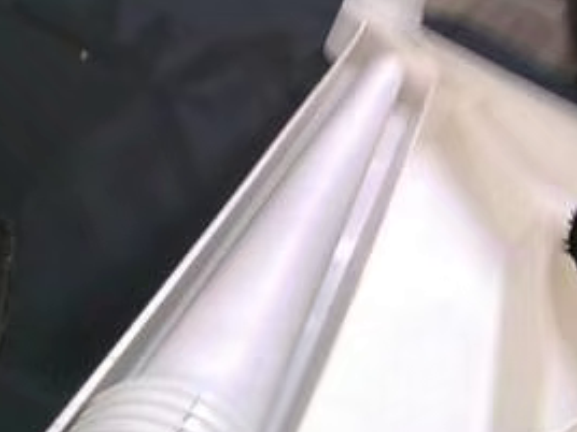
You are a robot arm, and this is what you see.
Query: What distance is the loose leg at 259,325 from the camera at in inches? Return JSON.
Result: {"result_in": 10.2}
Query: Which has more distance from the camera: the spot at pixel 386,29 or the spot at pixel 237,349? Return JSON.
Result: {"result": "spot at pixel 386,29"}
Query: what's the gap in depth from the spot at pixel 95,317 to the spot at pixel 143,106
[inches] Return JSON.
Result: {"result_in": 4.5}
